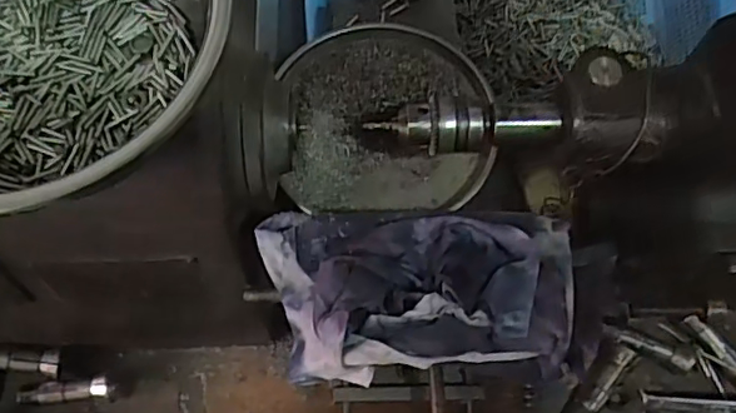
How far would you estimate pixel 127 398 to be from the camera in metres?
0.566

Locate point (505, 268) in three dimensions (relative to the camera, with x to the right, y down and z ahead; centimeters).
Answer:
(6.9, 3.1, 35.5)

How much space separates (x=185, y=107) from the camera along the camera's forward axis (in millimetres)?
281

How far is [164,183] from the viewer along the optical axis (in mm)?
367

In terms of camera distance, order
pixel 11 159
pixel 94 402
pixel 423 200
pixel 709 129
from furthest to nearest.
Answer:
pixel 94 402
pixel 423 200
pixel 709 129
pixel 11 159

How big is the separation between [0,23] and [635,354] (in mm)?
496

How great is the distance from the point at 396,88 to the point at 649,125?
157 mm

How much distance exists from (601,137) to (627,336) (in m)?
0.253

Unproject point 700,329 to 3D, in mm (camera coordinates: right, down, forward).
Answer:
(274, 102, 578)

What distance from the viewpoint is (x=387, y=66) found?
0.457 metres

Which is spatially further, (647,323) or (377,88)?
(647,323)

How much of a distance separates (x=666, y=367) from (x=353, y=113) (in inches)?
13.23

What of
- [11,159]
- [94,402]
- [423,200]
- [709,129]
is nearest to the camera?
[11,159]

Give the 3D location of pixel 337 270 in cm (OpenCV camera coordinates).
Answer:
(-1.5, 3.2, 35.0)

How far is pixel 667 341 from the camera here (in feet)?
1.912

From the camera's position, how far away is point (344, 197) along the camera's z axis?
442 millimetres

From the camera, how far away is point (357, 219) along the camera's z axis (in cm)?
38.1

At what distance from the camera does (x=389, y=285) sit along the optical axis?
35.3 cm

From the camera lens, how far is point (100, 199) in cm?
36.1

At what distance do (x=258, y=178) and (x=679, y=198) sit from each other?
289 mm

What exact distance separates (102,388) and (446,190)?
1.038ft

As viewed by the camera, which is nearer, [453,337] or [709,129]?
[453,337]

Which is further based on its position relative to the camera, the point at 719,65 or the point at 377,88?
the point at 377,88
